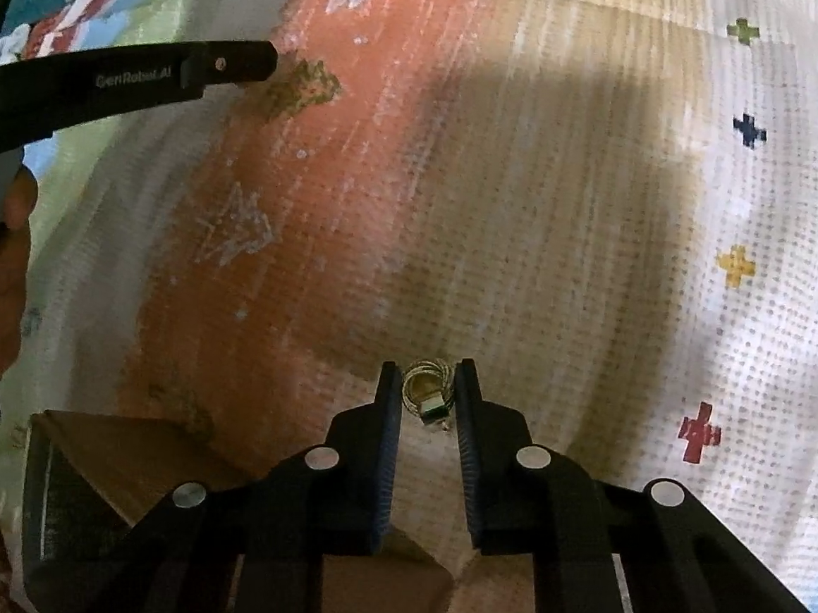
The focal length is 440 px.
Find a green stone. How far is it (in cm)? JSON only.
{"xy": [426, 395], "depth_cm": 12.7}
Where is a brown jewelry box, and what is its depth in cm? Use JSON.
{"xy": [139, 481], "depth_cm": 9.4}
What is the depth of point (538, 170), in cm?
14.7
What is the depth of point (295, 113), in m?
0.17
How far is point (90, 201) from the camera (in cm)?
19.3
